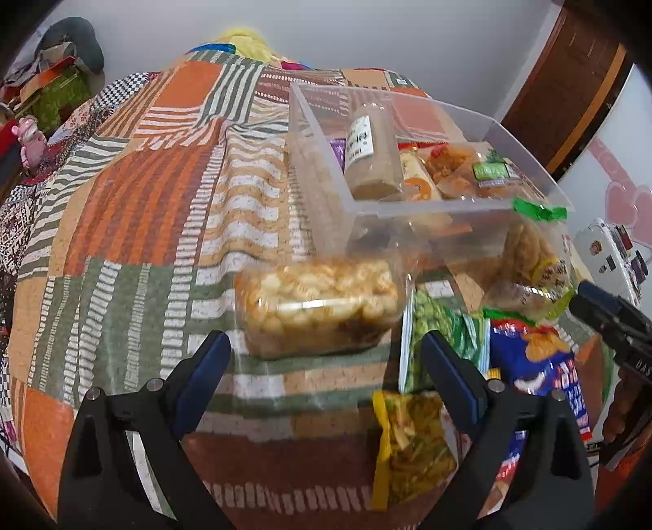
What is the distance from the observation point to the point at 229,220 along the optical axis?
0.166 meters

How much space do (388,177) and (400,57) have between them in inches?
66.38

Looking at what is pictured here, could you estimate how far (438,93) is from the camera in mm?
1407

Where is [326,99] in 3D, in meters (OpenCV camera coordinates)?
(0.000, -0.144, 0.186)

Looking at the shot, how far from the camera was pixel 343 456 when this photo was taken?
0.329 ft

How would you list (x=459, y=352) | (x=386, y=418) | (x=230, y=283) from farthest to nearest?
(x=230, y=283)
(x=459, y=352)
(x=386, y=418)

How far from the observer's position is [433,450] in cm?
8.6

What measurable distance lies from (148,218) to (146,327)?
0.098 meters

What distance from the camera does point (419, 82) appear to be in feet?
4.335

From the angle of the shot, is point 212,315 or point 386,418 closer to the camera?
point 386,418

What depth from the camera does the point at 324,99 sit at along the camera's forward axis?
185mm

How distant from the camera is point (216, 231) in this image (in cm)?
18.2

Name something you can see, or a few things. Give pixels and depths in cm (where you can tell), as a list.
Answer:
- patchwork bed cover [135,228]: 16.9 cm
- blue chip bag [546,367]
- clear plastic bin [457,204]
- wooden door [571,82]

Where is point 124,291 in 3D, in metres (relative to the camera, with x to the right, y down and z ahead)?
(-0.152, 0.021, 0.143)

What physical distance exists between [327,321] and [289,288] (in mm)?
22

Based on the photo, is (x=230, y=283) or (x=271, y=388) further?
(x=230, y=283)

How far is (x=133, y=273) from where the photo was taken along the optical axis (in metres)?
0.152

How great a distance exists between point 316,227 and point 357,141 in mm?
65
